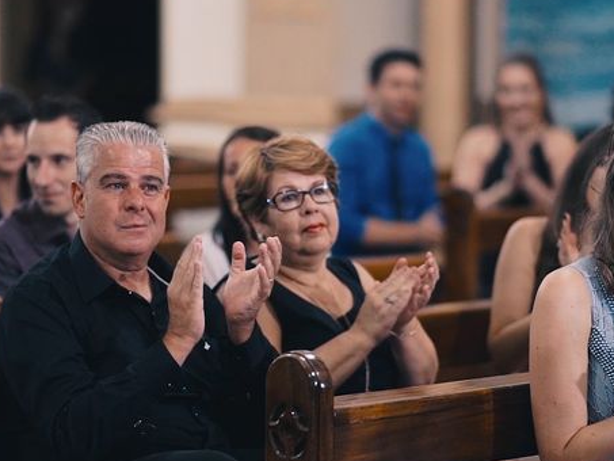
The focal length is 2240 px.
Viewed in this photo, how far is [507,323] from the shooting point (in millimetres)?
5695

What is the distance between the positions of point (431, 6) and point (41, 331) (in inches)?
305

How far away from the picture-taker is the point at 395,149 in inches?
362

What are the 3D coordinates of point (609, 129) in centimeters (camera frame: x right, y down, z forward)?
(75, -25, 554)

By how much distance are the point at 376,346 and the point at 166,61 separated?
29.9 ft

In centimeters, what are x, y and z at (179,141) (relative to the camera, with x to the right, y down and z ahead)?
(-78, -54, 1369)

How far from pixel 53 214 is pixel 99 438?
2.08 metres

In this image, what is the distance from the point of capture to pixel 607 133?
5543 millimetres

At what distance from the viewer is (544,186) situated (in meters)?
9.45

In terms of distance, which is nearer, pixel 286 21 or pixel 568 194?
pixel 568 194

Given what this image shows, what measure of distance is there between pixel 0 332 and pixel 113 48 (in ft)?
62.2

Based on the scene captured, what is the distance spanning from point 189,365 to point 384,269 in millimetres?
2021

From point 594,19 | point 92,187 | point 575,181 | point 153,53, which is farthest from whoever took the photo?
point 153,53

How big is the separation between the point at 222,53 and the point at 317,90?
118cm

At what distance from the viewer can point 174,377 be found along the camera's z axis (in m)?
4.44

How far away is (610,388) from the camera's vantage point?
14.2ft

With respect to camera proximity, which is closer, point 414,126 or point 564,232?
point 564,232

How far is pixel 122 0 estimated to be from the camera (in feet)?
76.9

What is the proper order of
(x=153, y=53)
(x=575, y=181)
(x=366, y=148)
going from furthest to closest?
1. (x=153, y=53)
2. (x=366, y=148)
3. (x=575, y=181)

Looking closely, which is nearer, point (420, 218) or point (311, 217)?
point (311, 217)

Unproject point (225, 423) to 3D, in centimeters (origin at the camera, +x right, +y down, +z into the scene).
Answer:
(-18, 42, 490)

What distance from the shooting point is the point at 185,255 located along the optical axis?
4.36 metres

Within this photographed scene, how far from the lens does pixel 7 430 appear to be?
5.34 metres
